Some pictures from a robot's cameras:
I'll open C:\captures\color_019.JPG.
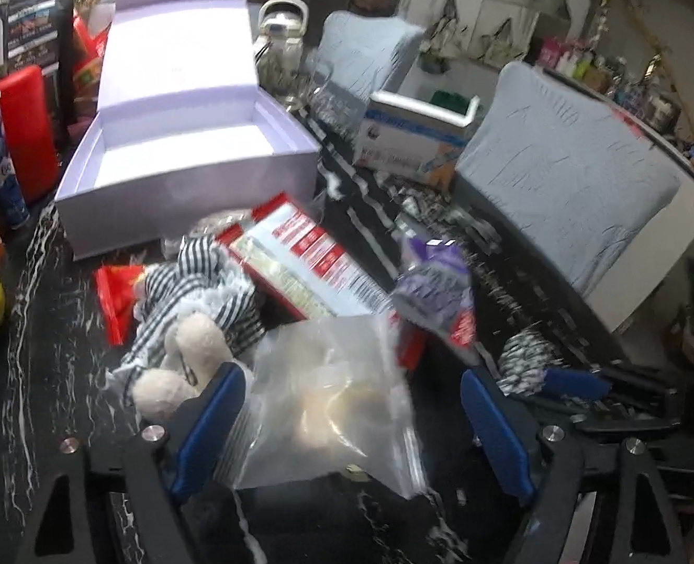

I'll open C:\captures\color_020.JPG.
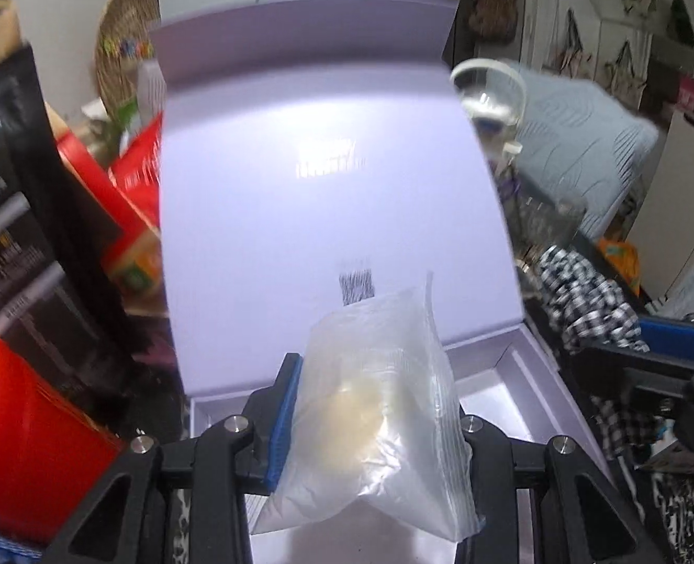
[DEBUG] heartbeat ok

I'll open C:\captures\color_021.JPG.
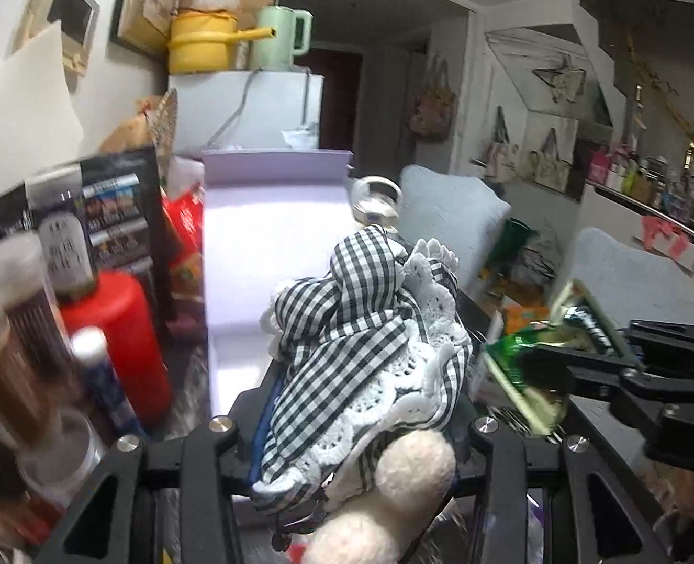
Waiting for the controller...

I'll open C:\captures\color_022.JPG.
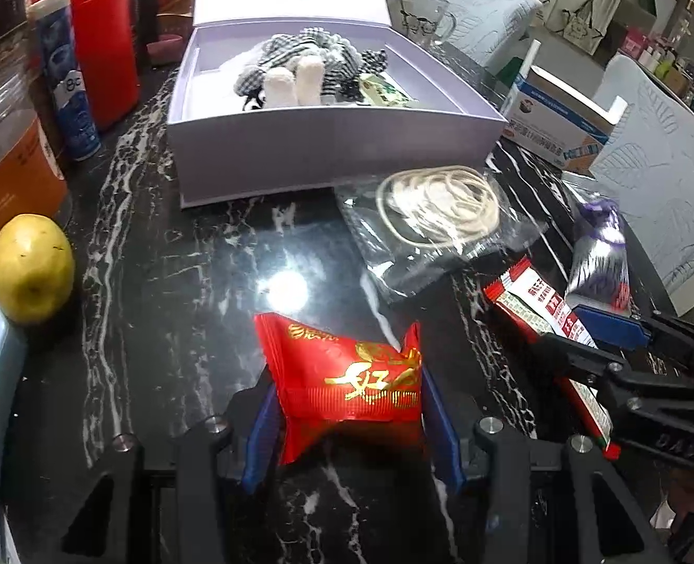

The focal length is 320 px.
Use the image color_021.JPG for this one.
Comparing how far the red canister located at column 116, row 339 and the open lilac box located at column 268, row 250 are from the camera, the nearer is the red canister.
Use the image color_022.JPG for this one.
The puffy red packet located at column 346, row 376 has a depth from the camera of 95 mm.
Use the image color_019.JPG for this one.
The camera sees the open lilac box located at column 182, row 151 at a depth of 320 mm.
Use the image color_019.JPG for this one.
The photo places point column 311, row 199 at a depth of 281 mm.
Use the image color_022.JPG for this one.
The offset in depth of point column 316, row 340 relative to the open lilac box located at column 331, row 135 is -63 mm.
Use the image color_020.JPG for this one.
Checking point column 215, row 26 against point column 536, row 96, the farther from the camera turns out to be point column 536, row 96.
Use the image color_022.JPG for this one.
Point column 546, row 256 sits 206 mm from the camera.
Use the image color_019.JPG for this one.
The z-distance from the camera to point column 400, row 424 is 106 mm.
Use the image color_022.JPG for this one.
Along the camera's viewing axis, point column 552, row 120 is 252 mm out.
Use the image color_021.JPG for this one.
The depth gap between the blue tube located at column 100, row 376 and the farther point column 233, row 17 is 507 mm.
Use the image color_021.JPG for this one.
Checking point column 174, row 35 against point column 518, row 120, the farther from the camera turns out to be point column 518, row 120.
